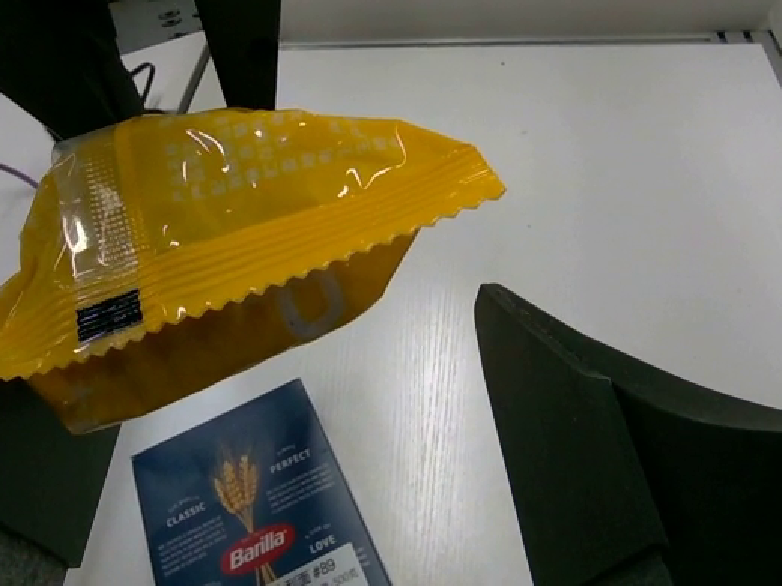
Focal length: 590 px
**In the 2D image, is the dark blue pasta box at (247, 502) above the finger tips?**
Nope

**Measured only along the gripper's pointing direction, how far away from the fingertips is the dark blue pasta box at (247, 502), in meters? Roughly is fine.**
Roughly 0.03 meters

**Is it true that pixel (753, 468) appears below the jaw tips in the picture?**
Yep

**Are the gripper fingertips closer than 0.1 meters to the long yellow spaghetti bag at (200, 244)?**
Yep

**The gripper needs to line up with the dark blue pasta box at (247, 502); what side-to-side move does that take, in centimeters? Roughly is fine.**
Left by 5 centimeters

